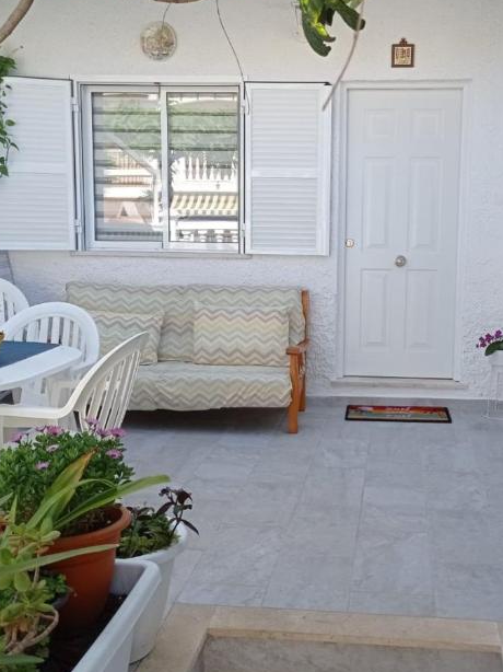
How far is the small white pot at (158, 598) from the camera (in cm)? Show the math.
Edges: (179, 524), (139, 661)
Real size ≈ 35.9 cm
Size in pixels = √((179 − 139)² + (661 − 524)²) = 143 px
Focal length ≈ 820 px
Distance from the camera = focal length × real size ÷ size in pixels = 820 × 35.9 ÷ 143 = 205.9 cm
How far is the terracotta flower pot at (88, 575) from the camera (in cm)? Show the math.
Edges: (116, 506), (83, 628)
Real size ≈ 26.0 cm
Size in pixels = √((116 − 83)² + (628 − 506)²) = 126 px
Distance from the camera = focal length × real size ÷ size in pixels = 820 × 26.0 ÷ 126 = 169.2 cm
